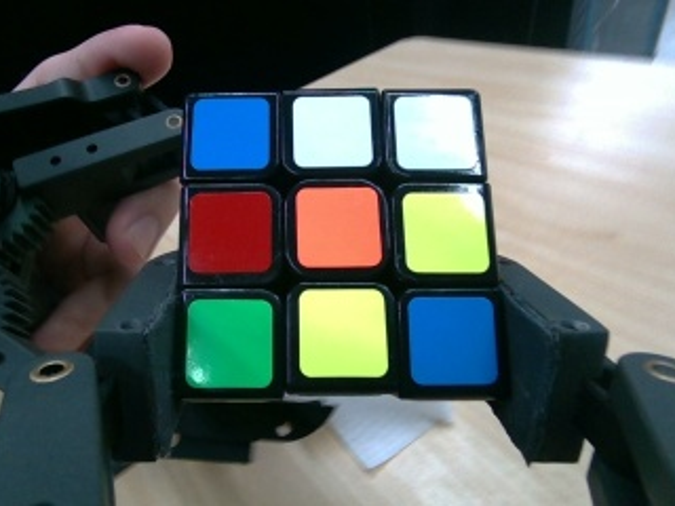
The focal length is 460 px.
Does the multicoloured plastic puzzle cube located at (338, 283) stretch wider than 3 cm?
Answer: yes
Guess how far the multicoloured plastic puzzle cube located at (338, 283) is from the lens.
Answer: I'd say 8.3 cm.
